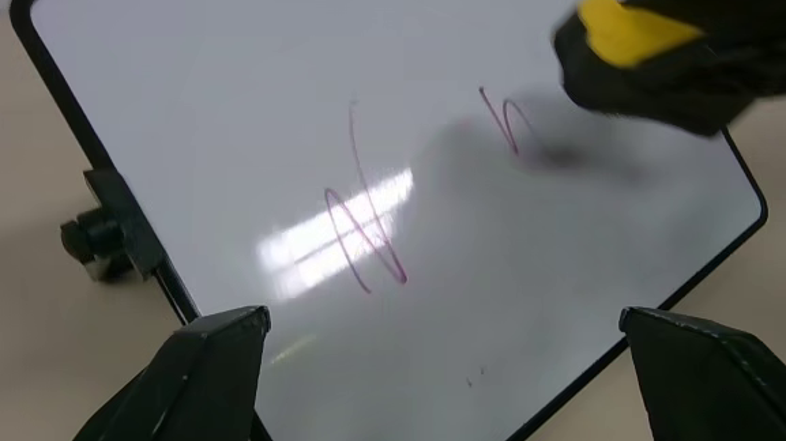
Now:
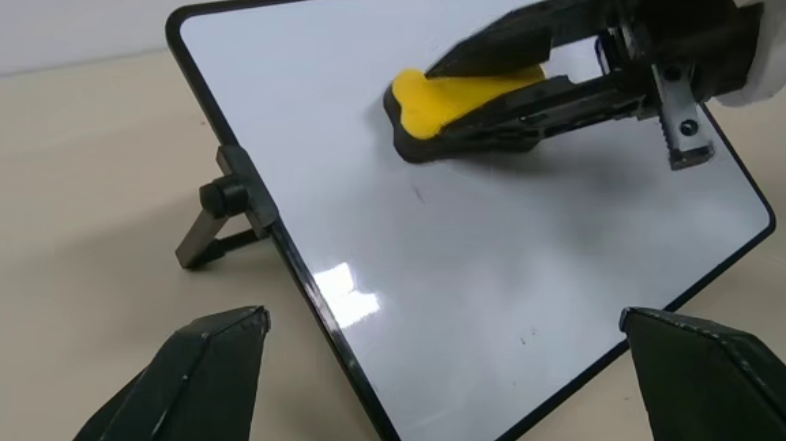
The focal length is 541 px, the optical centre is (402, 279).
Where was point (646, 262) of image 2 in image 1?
[620, 272]
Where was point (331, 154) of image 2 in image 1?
[234, 170]
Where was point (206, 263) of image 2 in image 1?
[120, 274]
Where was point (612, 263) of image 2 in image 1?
[580, 278]
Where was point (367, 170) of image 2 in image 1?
[280, 188]
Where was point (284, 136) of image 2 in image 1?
[172, 151]
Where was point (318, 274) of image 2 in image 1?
hidden
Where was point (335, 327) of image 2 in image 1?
hidden
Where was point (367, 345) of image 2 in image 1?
[276, 407]
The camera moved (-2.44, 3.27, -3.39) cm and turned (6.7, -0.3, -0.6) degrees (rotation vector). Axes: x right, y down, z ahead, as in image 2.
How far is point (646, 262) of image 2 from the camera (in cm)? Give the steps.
Match in image 1: (620, 272)
Lens distortion: small
Corrected for the turn = (620, 272) rotated by (-6.7, 0.3, 0.6) degrees = (624, 338)
Shift in y = 338 − 262 = 76 px
Pixels from centre = 338 − 279 = 59 px
Depth = (focal length × move down − pixels from centre × move ahead) / shift = (541 × 3.27 − 59 × (-3.39)) / 76 = (1769.07 − (-200.01)) / 76 = 1969.08 / 76 = 25.9 cm
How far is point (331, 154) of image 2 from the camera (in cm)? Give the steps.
Match in image 1: (234, 170)
Lens distortion: small
Corrected for the turn = (234, 170) rotated by (-6.7, 0.3, 0.6) degrees = (241, 233)
Shift in x = 241 − 331 = -90 px
Pixels from centre = 241 − 402 = -161 px
Depth = (focal length × move right − pixels from centre × move ahead) / shift = (541 × (-2.44) − (-161) × (-3.39)) / (-90) = (-1320.04 − 545.79) / (-90) = -1865.83 / (-90) = 20.7 cm
